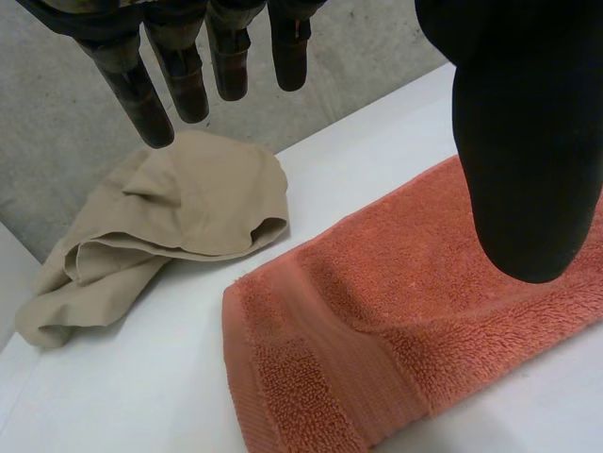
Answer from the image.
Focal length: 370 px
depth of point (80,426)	260 mm.
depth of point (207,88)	606 mm.
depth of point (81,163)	593 mm.
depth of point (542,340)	165 mm.
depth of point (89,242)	350 mm.
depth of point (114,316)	341 mm.
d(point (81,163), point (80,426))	459 mm.
